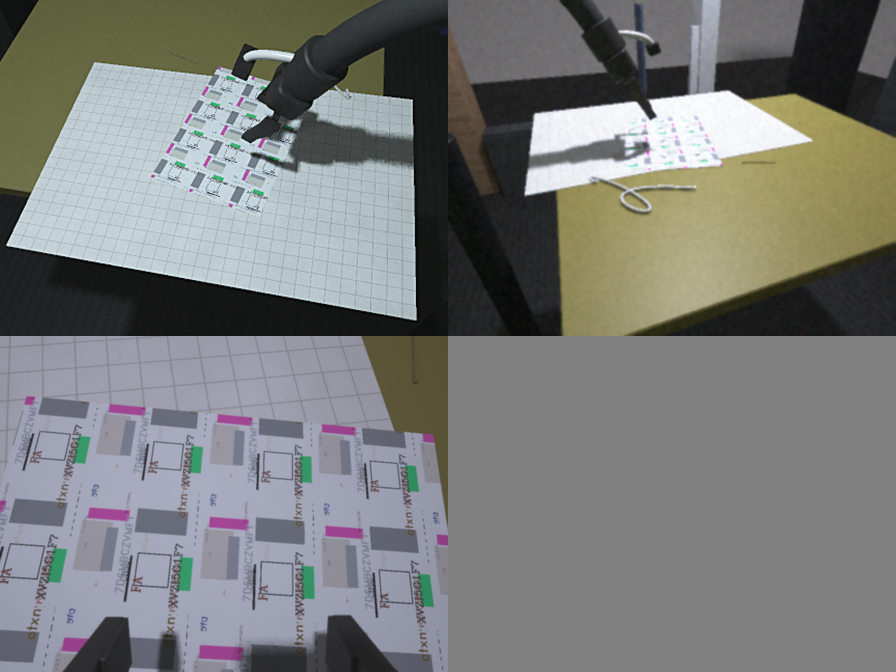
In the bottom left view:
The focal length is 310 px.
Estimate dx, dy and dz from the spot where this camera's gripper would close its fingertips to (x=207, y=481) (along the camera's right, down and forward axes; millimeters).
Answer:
(-13, -68, 89)

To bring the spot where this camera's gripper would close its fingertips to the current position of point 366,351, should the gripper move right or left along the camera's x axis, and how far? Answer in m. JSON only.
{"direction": "right", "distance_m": 0.115}

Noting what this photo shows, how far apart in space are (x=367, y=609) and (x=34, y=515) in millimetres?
216

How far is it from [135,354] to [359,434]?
178 millimetres

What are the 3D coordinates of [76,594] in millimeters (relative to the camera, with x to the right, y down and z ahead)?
(-87, 53, 184)

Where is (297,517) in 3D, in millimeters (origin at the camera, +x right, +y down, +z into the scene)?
(49, 9, 208)

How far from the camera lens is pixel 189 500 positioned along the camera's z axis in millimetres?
206

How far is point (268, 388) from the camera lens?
236 mm

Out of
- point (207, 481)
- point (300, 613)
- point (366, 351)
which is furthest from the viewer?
point (366, 351)

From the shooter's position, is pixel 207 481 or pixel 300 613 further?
pixel 207 481

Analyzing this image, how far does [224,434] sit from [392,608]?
15.7 cm

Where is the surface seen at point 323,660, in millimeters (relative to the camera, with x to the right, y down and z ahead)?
(59, 92, 184)

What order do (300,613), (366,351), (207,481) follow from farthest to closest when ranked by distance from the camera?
(366,351) → (207,481) → (300,613)

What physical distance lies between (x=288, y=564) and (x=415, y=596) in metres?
0.083

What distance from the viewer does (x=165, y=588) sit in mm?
189

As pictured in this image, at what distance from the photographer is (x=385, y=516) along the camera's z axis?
0.698 ft

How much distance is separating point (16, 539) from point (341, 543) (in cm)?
20.4

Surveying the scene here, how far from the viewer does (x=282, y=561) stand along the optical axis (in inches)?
7.82

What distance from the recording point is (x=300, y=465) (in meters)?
0.219

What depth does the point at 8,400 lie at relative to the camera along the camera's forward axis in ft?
0.713

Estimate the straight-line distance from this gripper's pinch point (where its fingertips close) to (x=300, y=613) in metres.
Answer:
0.083

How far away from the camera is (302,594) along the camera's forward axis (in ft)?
0.635

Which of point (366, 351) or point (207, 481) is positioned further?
point (366, 351)

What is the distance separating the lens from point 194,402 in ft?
0.748

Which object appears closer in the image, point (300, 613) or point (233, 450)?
point (300, 613)

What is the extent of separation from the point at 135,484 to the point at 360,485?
0.154m
